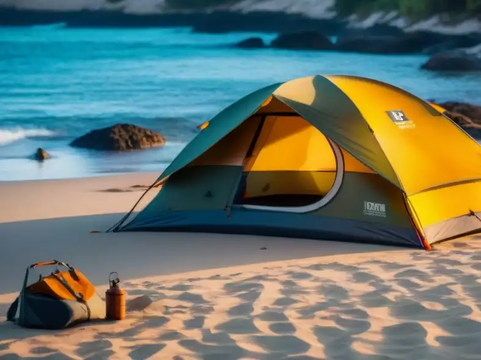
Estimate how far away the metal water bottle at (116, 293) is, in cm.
540.6
